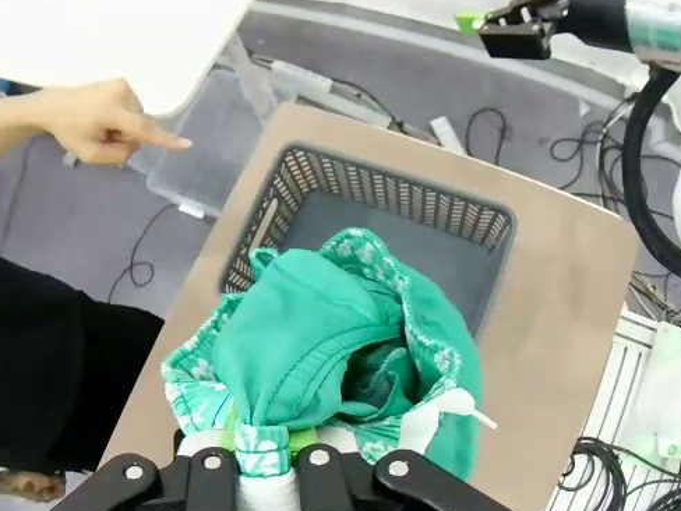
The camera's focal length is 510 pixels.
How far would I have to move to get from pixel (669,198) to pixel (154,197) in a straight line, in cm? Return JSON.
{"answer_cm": 187.3}
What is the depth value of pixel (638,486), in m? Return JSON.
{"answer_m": 0.500}
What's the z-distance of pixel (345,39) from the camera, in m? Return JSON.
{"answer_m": 1.821}
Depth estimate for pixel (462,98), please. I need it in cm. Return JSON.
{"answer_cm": 177.3}
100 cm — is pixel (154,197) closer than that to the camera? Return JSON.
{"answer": false}
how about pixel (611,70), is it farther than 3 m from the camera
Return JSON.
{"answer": false}
